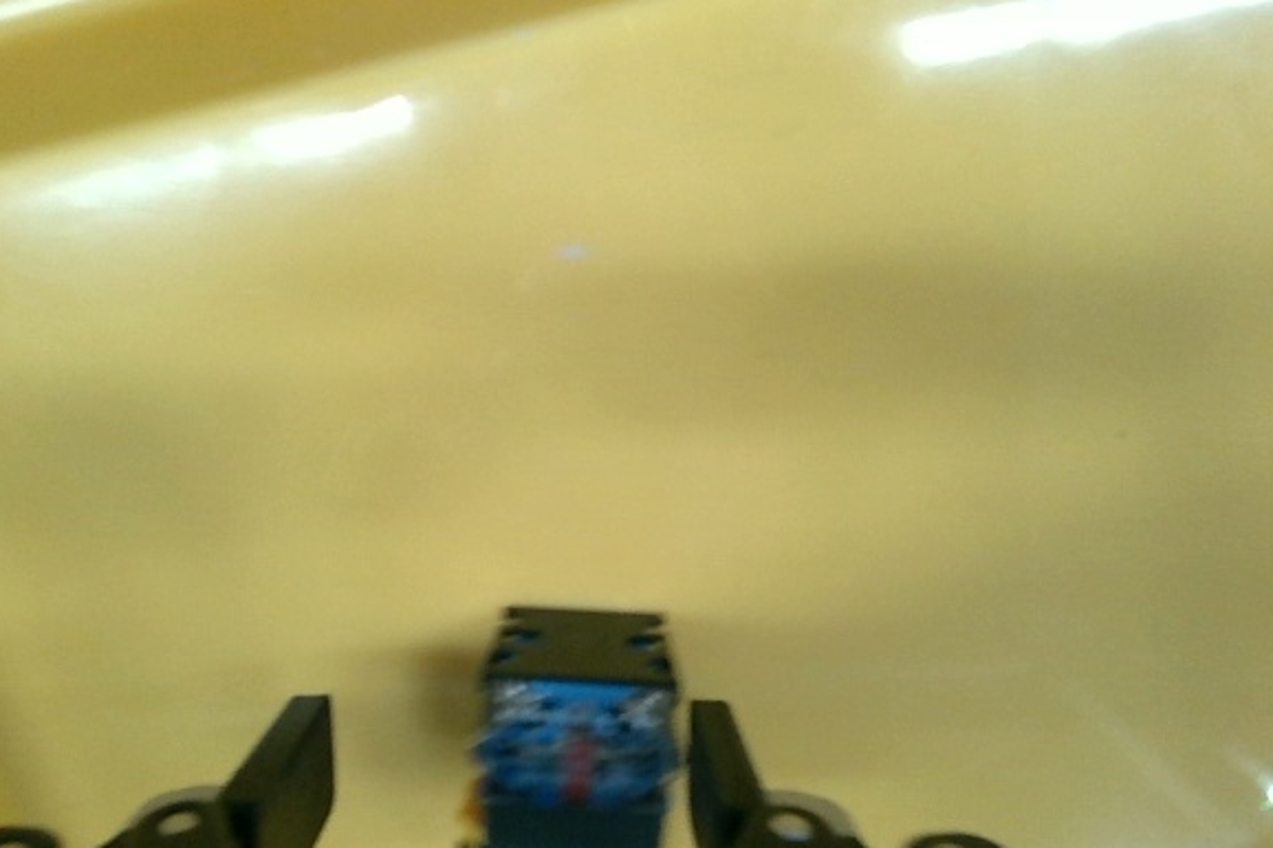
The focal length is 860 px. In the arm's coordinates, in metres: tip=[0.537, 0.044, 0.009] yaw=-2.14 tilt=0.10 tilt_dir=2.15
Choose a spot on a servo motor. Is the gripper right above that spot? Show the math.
Servo motor: at (573, 736)
Going straight down, the gripper lands at: (517, 740)
Gap right in the picture ≈ 0.011 m
Gap up in the picture ≈ 0.008 m
Picture right, in the arm's axes = (cos(yaw), sin(yaw)) = (cos(-2.14), sin(-2.14)) = (-0.539, -0.842)
Picture up, in the arm's axes = (-sin(yaw), cos(yaw)) = (0.842, -0.539)
Move = gap right × picture right + gap up × picture up = 0.011 × (-0.539, -0.842) + 0.008 × (0.842, -0.539) = (0.001, -0.014) m
Goal = tip + move = (0.537, 0.044) + (0.001, -0.014) = (0.538, 0.030) m
Distance to move = √(0.001² + (-0.014)²) = 0.014 m
Lined up (within 0.02 m)? 0.014 < 0.02, so yes
